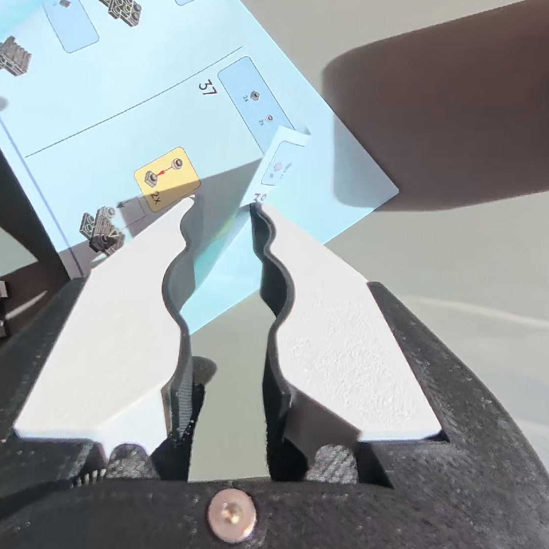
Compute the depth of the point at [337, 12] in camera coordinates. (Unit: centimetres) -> about 17.7 cm
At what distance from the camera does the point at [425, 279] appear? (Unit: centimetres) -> about 16.2 cm
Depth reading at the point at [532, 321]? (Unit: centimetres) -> about 15.7 cm
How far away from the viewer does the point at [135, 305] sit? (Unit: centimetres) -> about 8.5 cm
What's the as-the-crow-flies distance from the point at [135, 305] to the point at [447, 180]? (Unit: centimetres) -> about 13.4 cm
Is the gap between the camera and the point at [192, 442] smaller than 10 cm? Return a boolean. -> false
